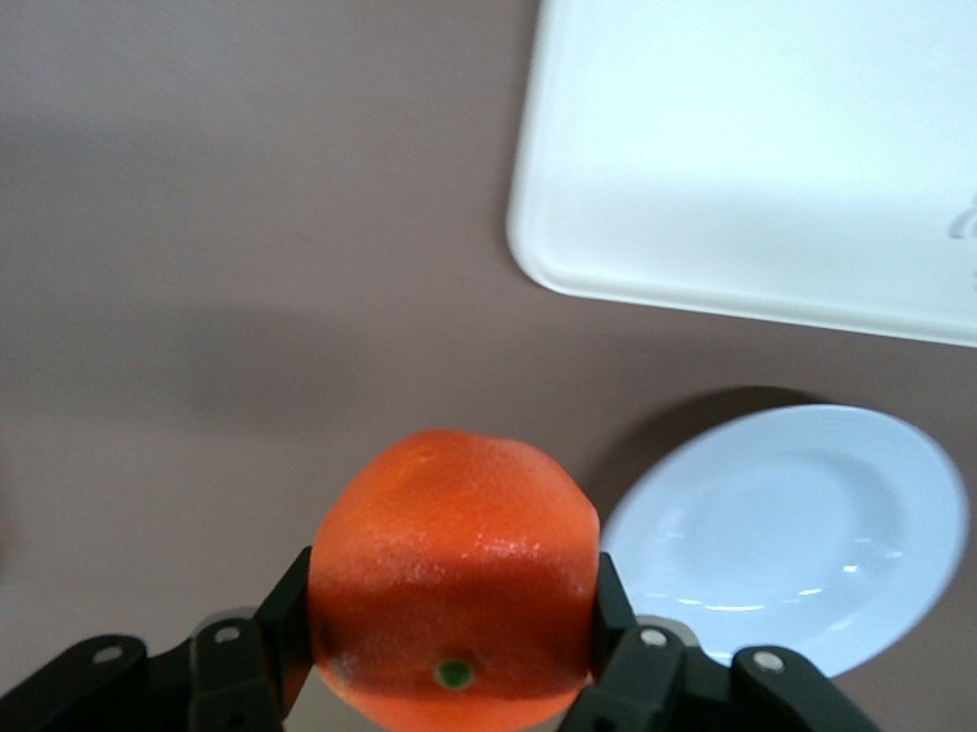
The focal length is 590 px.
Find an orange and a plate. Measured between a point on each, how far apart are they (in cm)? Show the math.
Orange: at (452, 572), depth ≈ 12.2 cm
Plate: at (802, 529), depth ≈ 37.6 cm
Difference across the image ≈ 21.4 cm
Depth difference = 37.6 - 12.2 = 25.4 cm
Total distance = sqrt(difference across the image^2 + depth difference^2) = sqrt(21.4^2 + 25.4^2) = 33.2 cm
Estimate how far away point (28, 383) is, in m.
0.32
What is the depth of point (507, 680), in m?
0.12
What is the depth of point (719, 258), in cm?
30.6
